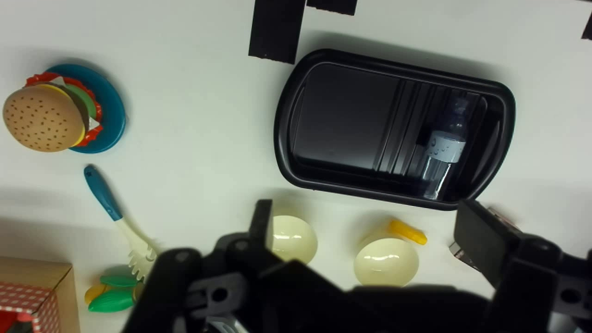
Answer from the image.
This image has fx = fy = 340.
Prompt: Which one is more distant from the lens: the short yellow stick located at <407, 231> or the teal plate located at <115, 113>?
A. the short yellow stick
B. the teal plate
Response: A.

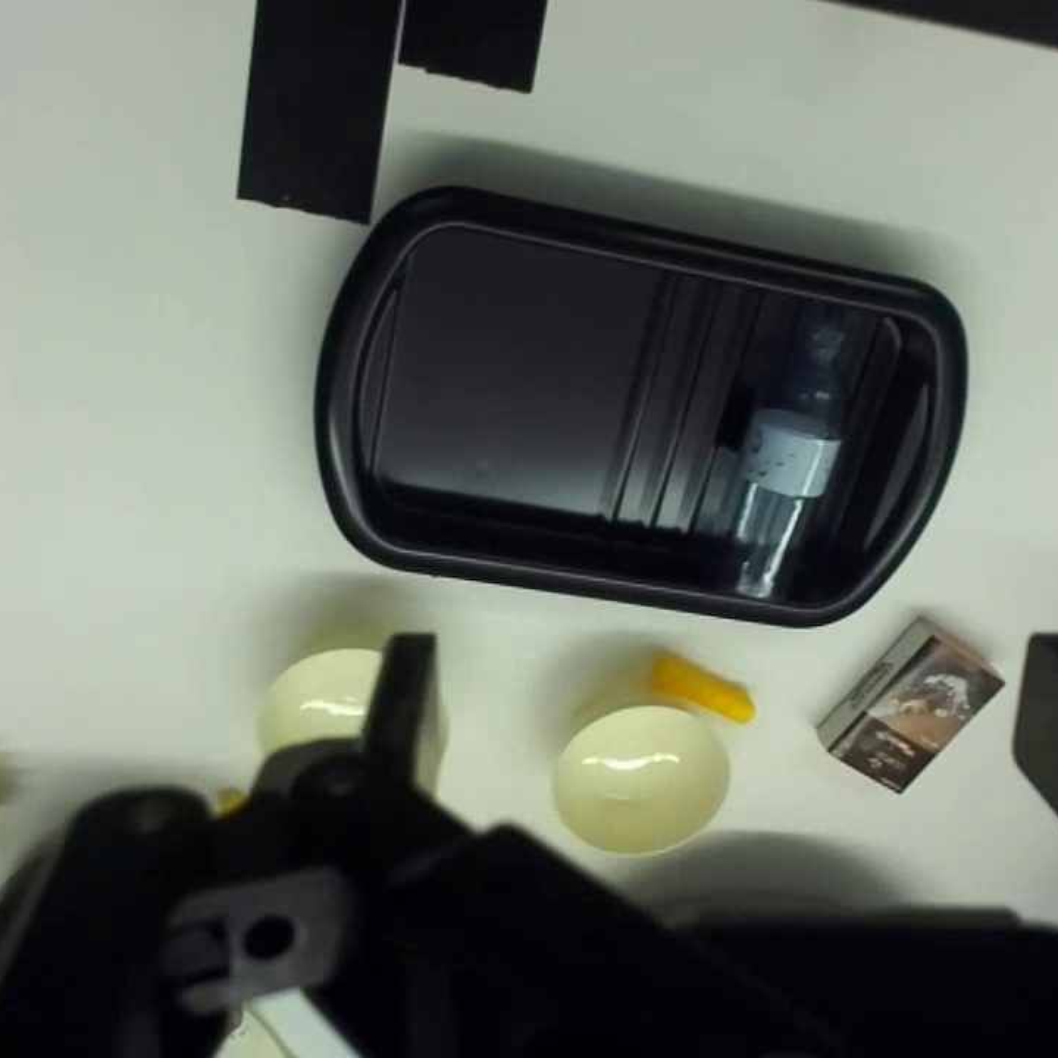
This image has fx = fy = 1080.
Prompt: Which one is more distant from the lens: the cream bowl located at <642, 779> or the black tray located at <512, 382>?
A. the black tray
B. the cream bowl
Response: B.

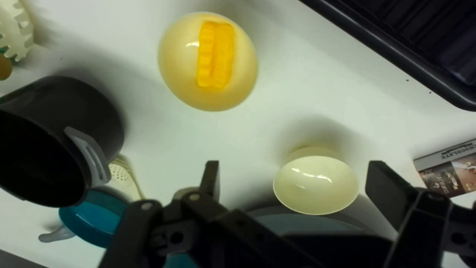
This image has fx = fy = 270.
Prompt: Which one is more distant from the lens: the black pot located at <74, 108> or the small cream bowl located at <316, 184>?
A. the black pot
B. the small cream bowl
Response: B.

